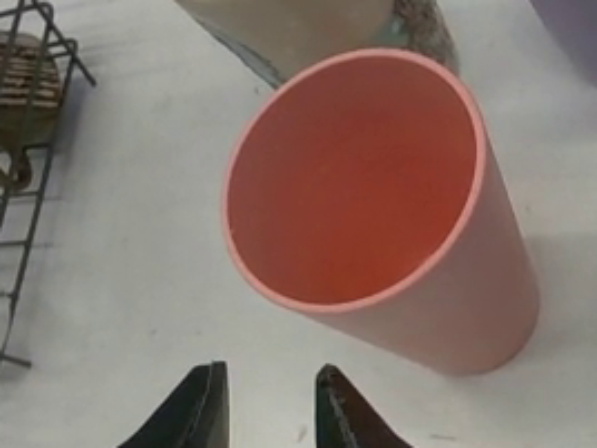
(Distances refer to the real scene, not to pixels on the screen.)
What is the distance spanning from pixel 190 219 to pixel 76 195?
85 millimetres

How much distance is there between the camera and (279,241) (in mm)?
295

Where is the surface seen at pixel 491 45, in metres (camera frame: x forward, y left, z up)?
(0.406, -0.088, 0.081)

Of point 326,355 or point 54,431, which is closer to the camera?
point 326,355

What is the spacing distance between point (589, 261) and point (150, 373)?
0.685 ft

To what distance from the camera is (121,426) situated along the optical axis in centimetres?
41.7

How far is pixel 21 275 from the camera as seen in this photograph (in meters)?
0.482

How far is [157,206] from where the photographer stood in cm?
46.2

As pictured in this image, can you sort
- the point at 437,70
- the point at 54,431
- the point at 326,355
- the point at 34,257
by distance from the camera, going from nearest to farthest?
1. the point at 437,70
2. the point at 326,355
3. the point at 54,431
4. the point at 34,257

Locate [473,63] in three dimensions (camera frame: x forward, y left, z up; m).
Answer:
(0.407, -0.080, 0.073)

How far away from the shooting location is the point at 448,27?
42.0 centimetres

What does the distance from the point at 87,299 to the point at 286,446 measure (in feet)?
0.482

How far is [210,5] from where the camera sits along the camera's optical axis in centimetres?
30.9

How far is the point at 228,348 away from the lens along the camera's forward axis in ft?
1.337

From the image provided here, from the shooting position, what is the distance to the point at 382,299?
0.238m

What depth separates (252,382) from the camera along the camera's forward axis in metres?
0.394

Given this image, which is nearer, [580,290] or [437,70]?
[437,70]

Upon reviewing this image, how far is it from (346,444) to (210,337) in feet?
1.015

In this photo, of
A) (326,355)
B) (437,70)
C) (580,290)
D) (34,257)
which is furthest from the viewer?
(34,257)

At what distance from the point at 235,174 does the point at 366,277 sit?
0.089 meters

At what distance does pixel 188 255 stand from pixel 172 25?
5.92 inches

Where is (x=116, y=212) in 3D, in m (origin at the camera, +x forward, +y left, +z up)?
(0.474, 0.099, 0.006)
